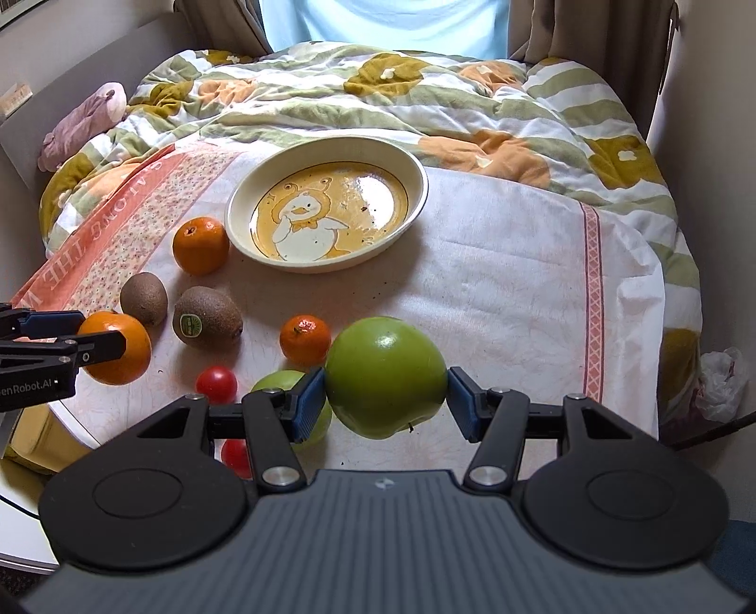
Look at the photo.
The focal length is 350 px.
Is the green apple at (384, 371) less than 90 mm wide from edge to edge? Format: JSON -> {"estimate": true}
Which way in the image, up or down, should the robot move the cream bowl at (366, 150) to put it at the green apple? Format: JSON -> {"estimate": "down"}
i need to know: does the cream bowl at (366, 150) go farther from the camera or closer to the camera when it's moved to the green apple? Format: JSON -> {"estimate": "closer"}
